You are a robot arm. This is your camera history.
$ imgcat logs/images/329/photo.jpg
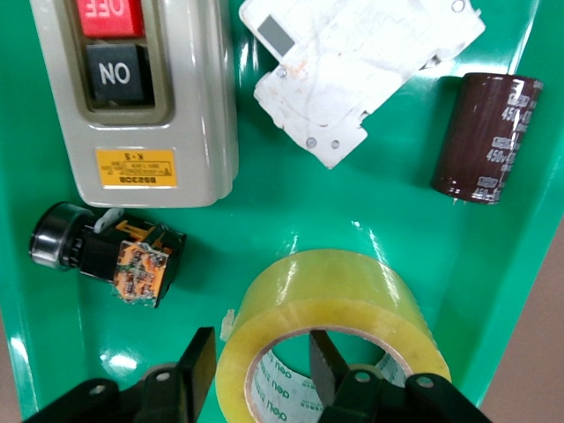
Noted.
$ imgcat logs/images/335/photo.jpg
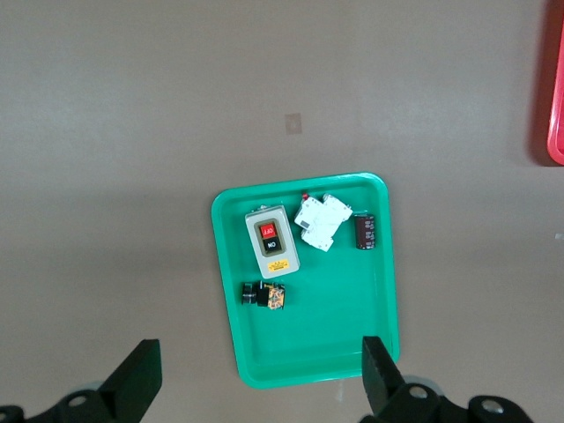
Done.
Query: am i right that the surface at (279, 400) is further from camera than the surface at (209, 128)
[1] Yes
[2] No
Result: 1
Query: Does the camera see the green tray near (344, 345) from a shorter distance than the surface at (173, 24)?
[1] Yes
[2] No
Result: 2
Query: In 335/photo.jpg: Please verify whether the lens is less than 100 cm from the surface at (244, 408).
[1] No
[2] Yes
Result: 2
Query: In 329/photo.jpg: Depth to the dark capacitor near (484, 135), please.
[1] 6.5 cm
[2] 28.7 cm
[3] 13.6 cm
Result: 3
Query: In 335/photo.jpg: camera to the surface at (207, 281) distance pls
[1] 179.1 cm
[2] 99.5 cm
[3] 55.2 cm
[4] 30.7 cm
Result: 3
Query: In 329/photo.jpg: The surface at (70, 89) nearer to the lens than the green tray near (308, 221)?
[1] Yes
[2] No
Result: 1
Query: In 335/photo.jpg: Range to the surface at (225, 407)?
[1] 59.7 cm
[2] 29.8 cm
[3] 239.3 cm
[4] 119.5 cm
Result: 1
